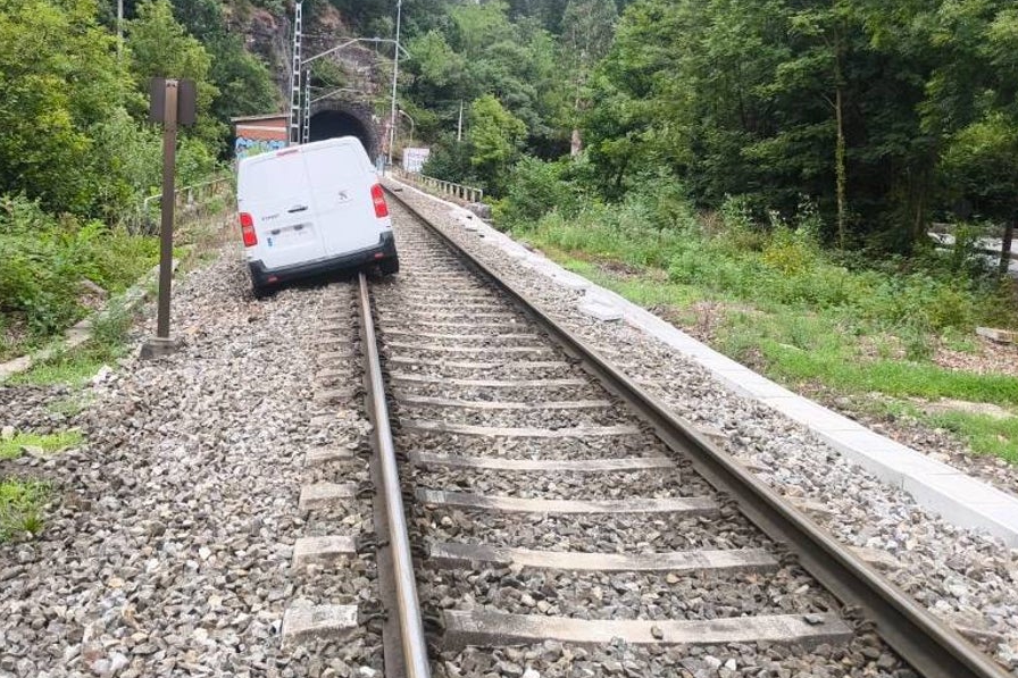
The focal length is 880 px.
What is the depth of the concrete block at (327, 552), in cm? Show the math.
Edges: (292, 553), (355, 541)
Real span ≈ 29.1 cm
Span in pixels = √((355 - 292)² + (553 - 541)²) = 64 px
Distance from the camera = focal length · real span / span in pixels = 880 · 29.1 / 64 = 400.1 cm
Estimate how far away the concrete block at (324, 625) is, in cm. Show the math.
Edges: (282, 623), (358, 623)
Real span ≈ 30.0 cm
Span in pixels = 358 - 282 = 76 px
Distance from the camera = focal length · real span / span in pixels = 880 · 30.0 / 76 = 347.4 cm
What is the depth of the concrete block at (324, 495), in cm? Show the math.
Edges: (298, 499), (357, 486)
Real span ≈ 32.0 cm
Span in pixels = √((357 - 298)² + (499 - 486)²) = 60 px
Distance from the camera = focal length · real span / span in pixels = 880 · 32.0 / 60 = 469.3 cm
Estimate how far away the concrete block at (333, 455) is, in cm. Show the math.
Edges: (304, 460), (354, 450)
Real span ≈ 30.9 cm
Span in pixels = √((354 - 304)² + (460 - 450)²) = 51 px
Distance from the camera = focal length · real span / span in pixels = 880 · 30.9 / 51 = 533.2 cm
